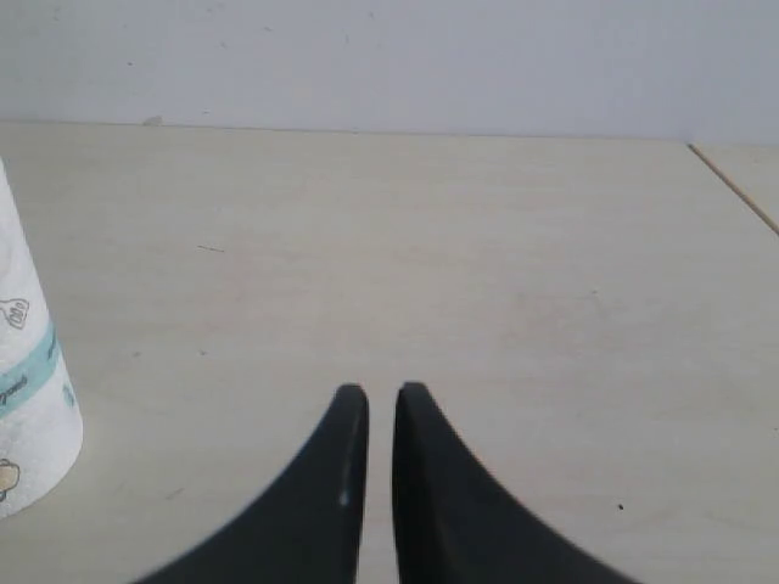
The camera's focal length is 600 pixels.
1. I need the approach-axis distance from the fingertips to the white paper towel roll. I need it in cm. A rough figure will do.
14
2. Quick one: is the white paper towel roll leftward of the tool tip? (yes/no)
yes
